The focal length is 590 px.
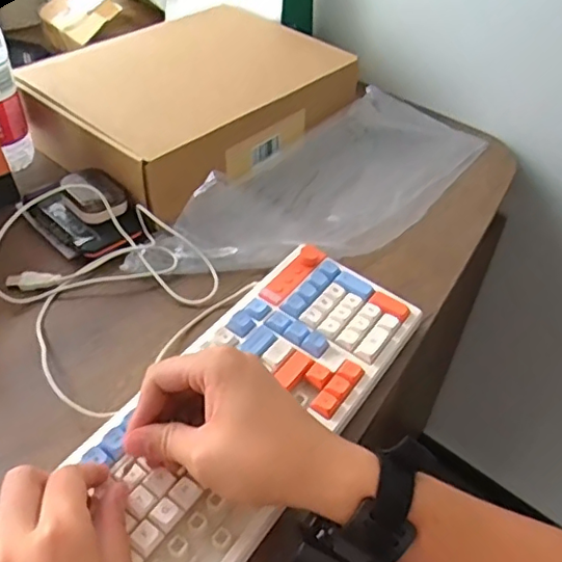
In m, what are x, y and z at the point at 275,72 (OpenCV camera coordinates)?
(-0.007, -0.266, 0.755)

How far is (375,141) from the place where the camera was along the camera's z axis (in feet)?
2.555

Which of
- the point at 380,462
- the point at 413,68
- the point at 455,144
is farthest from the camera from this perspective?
the point at 413,68

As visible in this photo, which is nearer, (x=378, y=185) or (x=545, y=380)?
(x=378, y=185)

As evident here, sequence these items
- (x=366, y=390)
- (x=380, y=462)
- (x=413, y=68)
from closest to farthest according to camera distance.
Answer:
(x=380, y=462) < (x=366, y=390) < (x=413, y=68)

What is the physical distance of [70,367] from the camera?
51.4 centimetres

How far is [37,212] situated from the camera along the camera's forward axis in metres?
0.632

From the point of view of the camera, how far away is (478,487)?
125.1 centimetres

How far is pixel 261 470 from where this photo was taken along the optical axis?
0.349 meters

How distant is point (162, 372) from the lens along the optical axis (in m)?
0.390

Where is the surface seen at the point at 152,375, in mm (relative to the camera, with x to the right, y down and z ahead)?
(-84, 62, 392)

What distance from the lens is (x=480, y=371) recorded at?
45.40 inches

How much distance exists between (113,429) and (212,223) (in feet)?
0.752

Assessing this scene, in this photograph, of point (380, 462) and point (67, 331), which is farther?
point (67, 331)

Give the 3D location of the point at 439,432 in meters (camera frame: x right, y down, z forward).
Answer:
(0.344, 0.328, 1.283)

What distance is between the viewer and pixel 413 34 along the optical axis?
0.947 metres

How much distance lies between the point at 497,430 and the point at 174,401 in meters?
0.963

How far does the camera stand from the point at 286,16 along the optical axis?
859mm

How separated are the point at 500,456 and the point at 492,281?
425 millimetres

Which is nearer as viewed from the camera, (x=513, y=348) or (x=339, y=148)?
(x=339, y=148)

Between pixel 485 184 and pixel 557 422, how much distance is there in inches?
22.90

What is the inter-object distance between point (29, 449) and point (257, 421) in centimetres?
21.3
